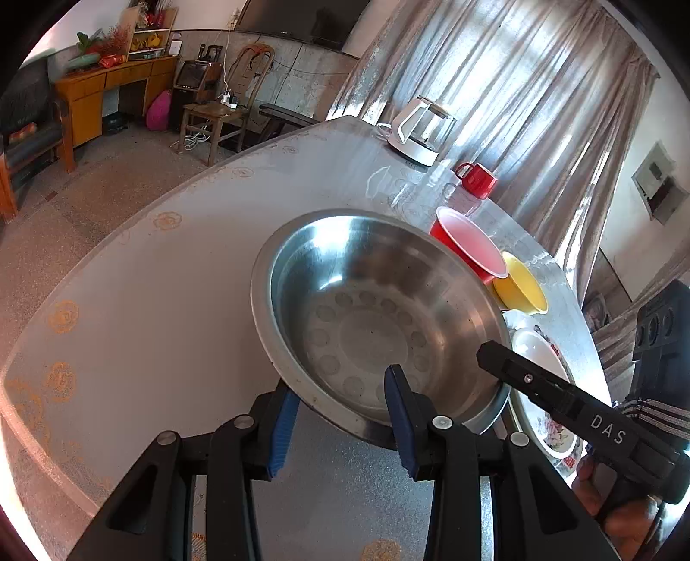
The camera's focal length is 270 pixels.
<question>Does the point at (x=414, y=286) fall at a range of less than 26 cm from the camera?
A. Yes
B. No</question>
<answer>A</answer>
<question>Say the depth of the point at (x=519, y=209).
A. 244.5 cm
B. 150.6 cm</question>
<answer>B</answer>
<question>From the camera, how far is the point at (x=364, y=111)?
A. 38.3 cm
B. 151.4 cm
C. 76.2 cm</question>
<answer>B</answer>
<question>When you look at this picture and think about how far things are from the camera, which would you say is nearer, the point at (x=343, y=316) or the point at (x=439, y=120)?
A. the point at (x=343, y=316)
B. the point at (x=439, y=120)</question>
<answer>A</answer>
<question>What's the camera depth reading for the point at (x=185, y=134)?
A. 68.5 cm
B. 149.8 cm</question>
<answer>B</answer>
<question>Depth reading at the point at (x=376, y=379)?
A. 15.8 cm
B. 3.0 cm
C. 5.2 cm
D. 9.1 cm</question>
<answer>A</answer>
